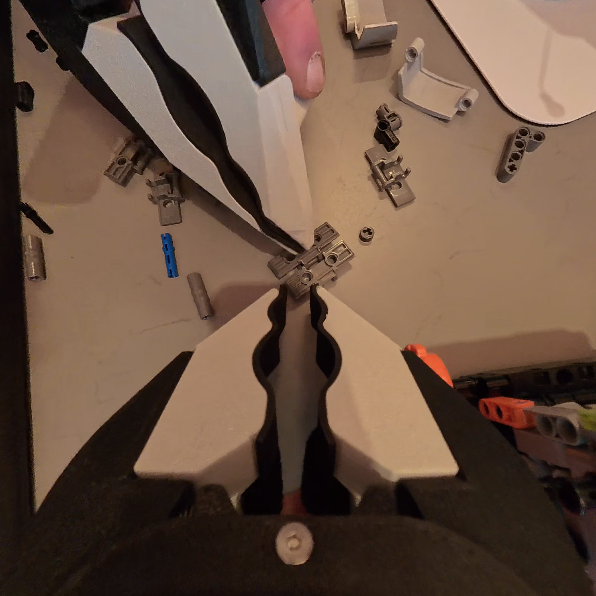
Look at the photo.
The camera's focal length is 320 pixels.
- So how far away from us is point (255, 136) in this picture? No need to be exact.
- I'd estimate 11 centimeters.
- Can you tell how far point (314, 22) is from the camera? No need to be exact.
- 11 centimeters.
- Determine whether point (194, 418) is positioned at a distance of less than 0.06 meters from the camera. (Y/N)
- N
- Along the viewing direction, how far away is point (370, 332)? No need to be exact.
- It's about 10 centimeters away.
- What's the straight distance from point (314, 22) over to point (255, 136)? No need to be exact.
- I'd say 4 centimeters.
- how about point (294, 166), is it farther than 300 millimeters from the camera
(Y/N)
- N
